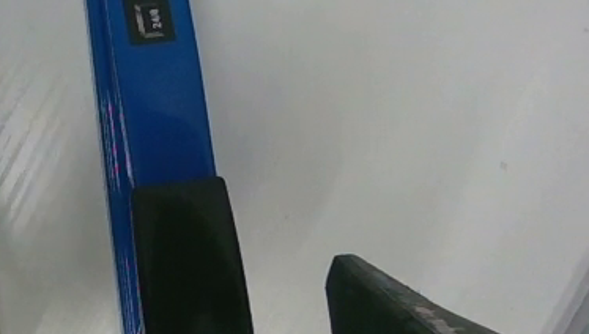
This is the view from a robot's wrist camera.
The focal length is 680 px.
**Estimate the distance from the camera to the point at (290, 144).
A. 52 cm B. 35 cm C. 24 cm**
C

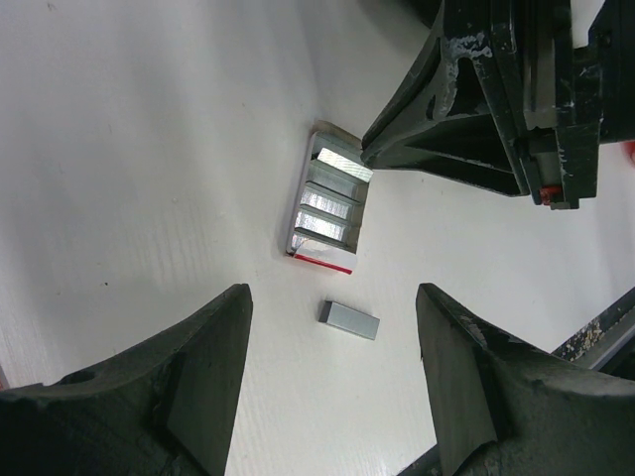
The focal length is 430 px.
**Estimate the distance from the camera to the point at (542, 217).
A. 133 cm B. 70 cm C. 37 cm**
C

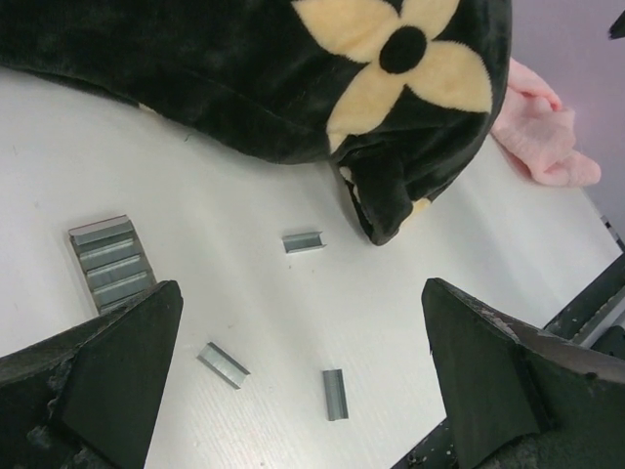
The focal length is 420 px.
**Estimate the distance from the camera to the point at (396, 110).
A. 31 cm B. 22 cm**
A

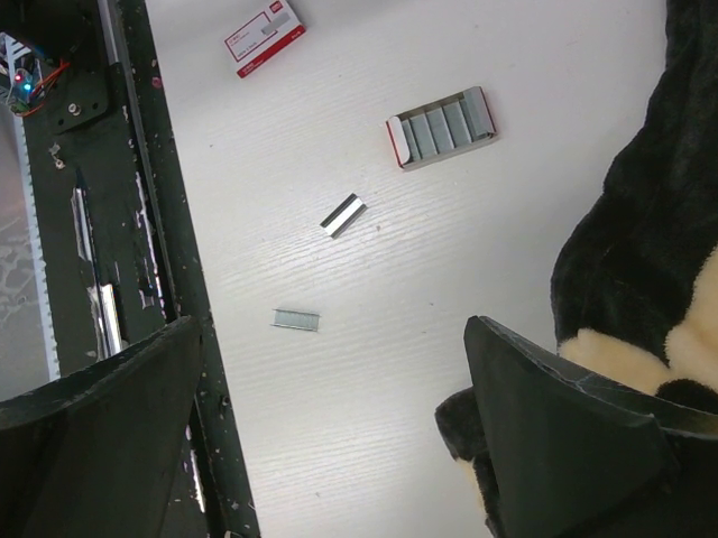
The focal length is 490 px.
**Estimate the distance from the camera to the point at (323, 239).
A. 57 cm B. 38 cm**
B

